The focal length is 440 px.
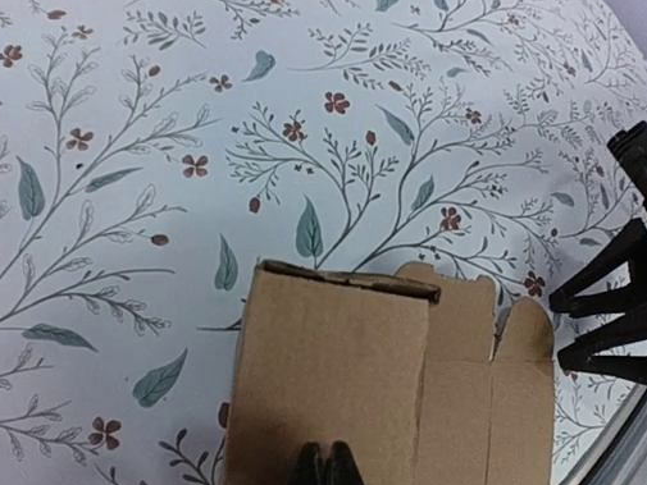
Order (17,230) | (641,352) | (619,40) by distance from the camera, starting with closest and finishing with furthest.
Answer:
(17,230) → (641,352) → (619,40)

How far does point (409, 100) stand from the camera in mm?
270

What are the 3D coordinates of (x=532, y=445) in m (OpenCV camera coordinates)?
(0.118, 0.115, 0.210)

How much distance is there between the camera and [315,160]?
0.763 ft

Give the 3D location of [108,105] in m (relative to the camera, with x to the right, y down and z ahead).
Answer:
(-0.113, -0.072, 0.203)

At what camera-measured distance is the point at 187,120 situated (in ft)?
0.707

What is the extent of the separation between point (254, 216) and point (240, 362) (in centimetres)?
12.0

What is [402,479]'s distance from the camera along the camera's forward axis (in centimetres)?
10.2

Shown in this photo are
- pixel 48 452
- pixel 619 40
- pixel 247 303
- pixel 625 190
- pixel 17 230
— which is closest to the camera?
pixel 247 303

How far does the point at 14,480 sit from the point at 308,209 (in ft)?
0.634

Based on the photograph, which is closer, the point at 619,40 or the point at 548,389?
the point at 548,389

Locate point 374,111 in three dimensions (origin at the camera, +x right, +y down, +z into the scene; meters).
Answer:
(0.031, -0.080, 0.257)

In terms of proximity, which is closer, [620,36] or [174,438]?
[174,438]

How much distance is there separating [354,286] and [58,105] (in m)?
0.186

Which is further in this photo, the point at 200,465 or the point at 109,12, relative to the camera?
the point at 109,12

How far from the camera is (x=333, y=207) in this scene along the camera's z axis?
227 mm

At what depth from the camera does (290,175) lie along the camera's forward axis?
0.225m

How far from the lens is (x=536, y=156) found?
29.8 cm

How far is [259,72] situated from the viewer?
239 mm

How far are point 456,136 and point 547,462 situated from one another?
0.698 ft

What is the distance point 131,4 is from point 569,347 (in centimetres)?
32.9

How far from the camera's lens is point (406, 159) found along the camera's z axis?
0.831 feet

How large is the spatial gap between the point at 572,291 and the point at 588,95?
239mm
